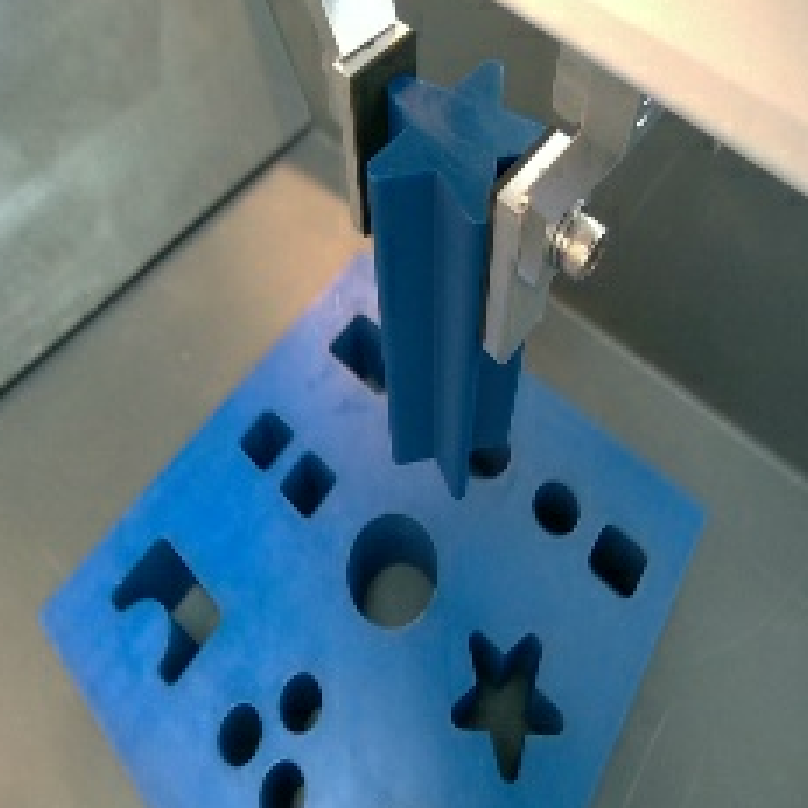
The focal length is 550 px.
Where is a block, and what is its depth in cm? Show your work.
Location: (278, 592)
Edges: (172, 465), (591, 787)
Size in the image = sqrt((591 - 172)^2 + (787 - 465)^2) = 528 px
Real size: about 22.8 cm
Distance = focal length * real size / size in the image = 550 * 22.8 / 528 = 23.8 cm
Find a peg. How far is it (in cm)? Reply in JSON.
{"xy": [442, 278], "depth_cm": 12.8}
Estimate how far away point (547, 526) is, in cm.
29.9
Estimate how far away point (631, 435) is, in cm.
34.1
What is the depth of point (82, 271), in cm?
40.8
